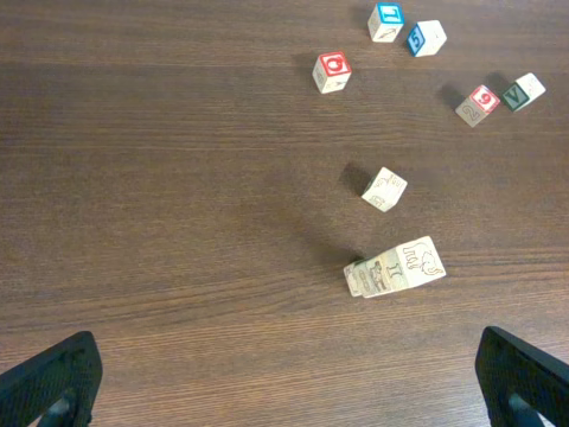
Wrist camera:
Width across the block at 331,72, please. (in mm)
It's about 43 mm across.

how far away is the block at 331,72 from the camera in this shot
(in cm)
Estimated at 42.1 cm.

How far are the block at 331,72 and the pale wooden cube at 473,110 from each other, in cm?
I'd say 18.0 cm.

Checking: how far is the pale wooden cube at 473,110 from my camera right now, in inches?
It's roughly 18.0 in from the lens.

